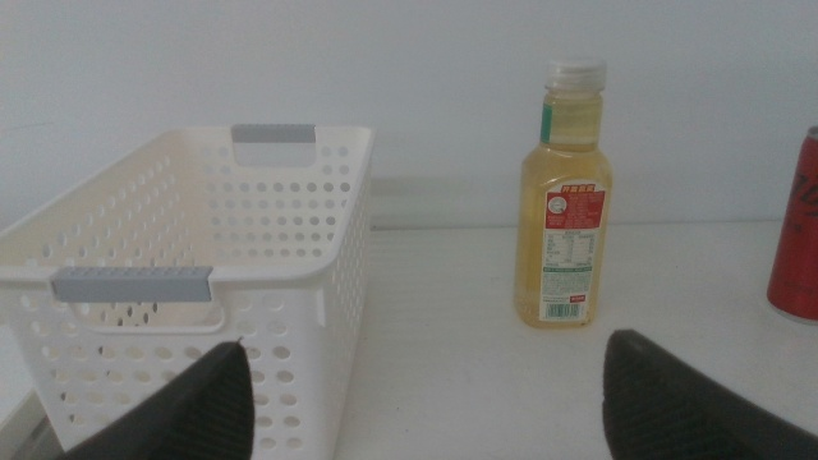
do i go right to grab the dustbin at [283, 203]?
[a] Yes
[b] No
b
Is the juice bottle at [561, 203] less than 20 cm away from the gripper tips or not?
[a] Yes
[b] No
b
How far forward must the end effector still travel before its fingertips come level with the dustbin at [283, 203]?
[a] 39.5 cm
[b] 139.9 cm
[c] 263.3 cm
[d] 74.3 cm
a
